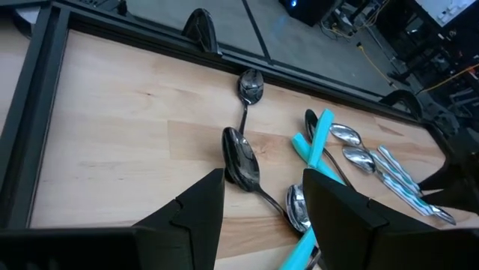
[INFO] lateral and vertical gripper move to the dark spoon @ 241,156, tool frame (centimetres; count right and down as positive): (-1.1, 4.0)
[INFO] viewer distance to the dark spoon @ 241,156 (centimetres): 23.0
